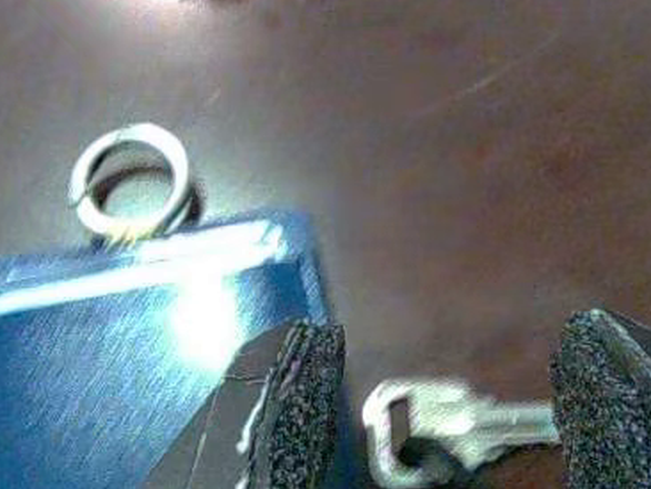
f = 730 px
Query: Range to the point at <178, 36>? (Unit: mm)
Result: 173
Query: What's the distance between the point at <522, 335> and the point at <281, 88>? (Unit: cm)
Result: 7.6
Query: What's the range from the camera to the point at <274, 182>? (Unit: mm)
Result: 150
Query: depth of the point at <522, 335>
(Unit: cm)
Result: 13.1
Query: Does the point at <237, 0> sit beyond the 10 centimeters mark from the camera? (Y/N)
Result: Y
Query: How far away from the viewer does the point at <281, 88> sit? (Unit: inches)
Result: 6.4
